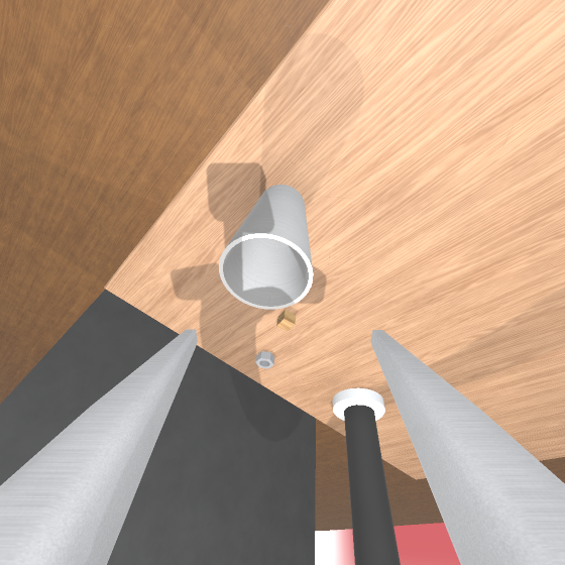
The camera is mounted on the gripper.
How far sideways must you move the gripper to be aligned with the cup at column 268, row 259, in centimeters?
Roughly 1.4 centimeters to the left for the cup at column 268, row 259.
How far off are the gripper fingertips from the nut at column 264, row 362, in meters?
Roughly 0.323 meters.
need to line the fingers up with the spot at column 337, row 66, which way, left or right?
Right, no doubt.
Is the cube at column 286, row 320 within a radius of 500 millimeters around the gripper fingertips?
yep
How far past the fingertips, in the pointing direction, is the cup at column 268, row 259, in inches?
4.8 inches more.
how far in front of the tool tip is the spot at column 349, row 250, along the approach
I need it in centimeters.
17.8 centimeters.
